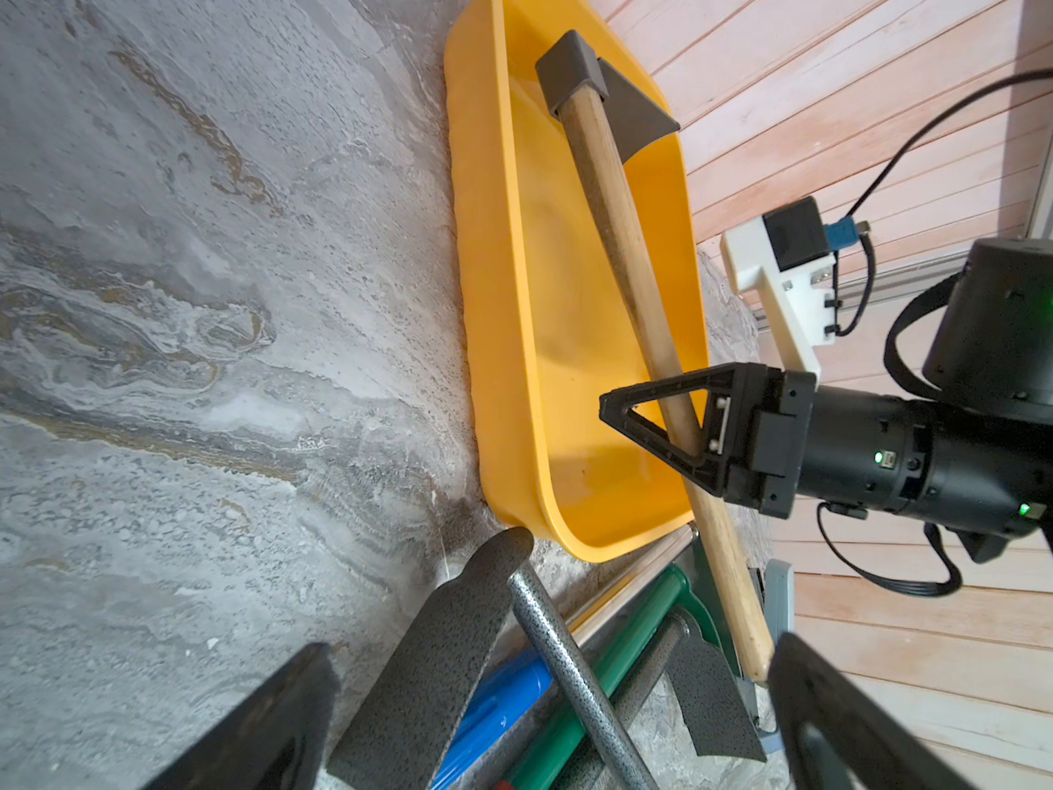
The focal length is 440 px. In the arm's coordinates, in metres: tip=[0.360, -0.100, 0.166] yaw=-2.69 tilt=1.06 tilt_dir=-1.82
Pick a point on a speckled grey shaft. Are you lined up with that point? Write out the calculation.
Speckled grey shaft: at (538, 615)
Going straight down, the gripper lands at: (286, 593)
Offset right in the image ≈ 0.112 m
Offset up in the image ≈ -0.018 m
Image right, in the arm's axes = (cos(yaw), sin(yaw)) = (cos(-2.69), sin(-2.69)) = (-0.900, -0.436)
Image up, in the arm's axes = (-sin(yaw), cos(yaw)) = (0.436, -0.900)
Move = offset right × image right + offset up × image up = 0.112 × (-0.900, -0.436) + (-0.018) × (0.436, -0.900) = (-0.109, -0.033) m
Target = tip + move = (0.360, -0.100) + (-0.109, -0.033) = (0.251, -0.133) m
Distance to move = √((-0.109)² + (-0.033)²) = 0.114 m
Lined up (within 0.02 m)? 0.114 ≥ 0.02, so no
